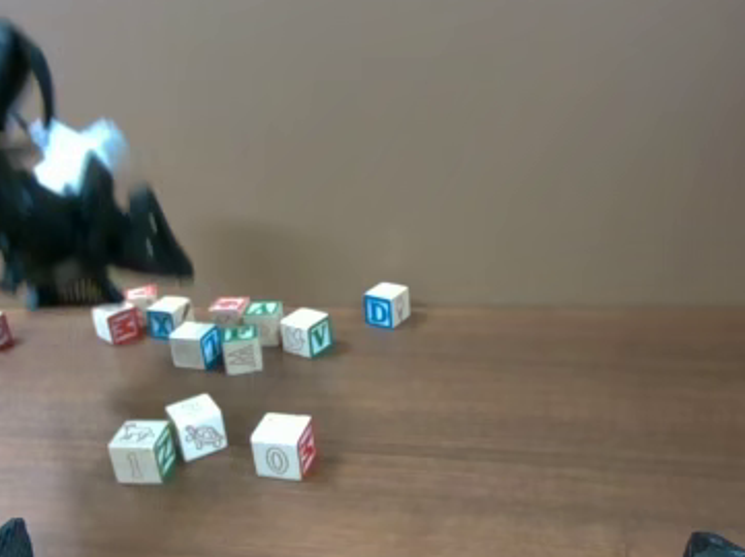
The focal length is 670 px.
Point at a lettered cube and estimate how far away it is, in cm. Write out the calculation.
Position in the image: (143, 450)
Opposite edges: (110, 452), (176, 452)
Span in pixels = 176 - 110 = 66 px
Actual span ~ 4.0 cm
Depth = focal length * actual span / span in pixels = 670 * 4.0 / 66 = 40.6 cm
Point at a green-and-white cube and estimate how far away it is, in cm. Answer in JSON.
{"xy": [308, 329], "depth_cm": 54.9}
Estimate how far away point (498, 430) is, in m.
0.445
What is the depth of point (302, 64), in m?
0.563
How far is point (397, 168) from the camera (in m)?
0.587
